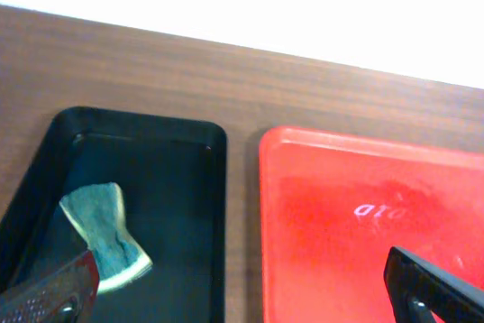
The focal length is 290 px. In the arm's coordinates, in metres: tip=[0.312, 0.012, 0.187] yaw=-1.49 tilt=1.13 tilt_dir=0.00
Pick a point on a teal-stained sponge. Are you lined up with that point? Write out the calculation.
Teal-stained sponge: pixel (103, 236)
Going straight down, the gripper lands: below the picture
Error right in the picture: about -0.094 m
Error up in the picture: about 0.072 m
Picture right, in the arm's axes = (cos(yaw), sin(yaw)) = (cos(-1.49), sin(-1.49)) = (0.081, -0.997)
Picture up, in the arm's axes = (-sin(yaw), cos(yaw)) = (0.997, 0.081)
Move = error right * picture right + error up * picture up = -0.094 * (0.081, -0.997) + 0.072 * (0.997, 0.081) = (0.064, 0.100) m
New position = tip + move = (0.312, 0.012) + (0.064, 0.100) = (0.376, 0.112) m
Distance to move = sqrt(0.064^2 + 0.100^2) = 0.119 m
Lined up (within 0.02 m)? 0.119 >= 0.02, so no
